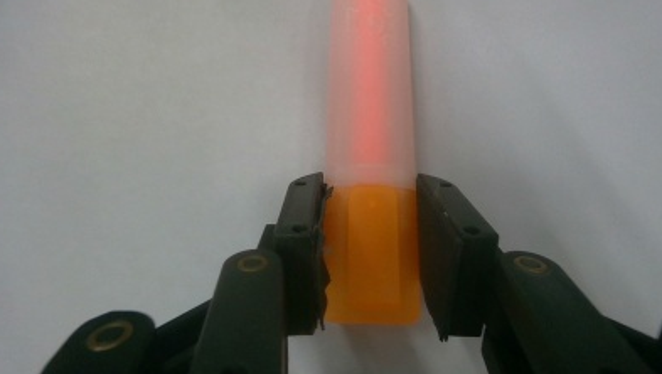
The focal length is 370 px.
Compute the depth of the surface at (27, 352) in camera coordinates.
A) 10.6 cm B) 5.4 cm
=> A)
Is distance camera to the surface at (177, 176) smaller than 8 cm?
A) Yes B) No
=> B)
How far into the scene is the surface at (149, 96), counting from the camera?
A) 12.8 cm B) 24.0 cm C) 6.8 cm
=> A)
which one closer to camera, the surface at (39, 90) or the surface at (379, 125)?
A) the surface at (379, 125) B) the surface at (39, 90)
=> A)
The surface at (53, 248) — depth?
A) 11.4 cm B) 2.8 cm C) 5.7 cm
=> A)
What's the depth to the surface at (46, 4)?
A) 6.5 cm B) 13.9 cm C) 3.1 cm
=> B)
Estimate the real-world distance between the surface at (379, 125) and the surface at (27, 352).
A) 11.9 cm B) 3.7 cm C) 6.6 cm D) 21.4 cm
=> A)
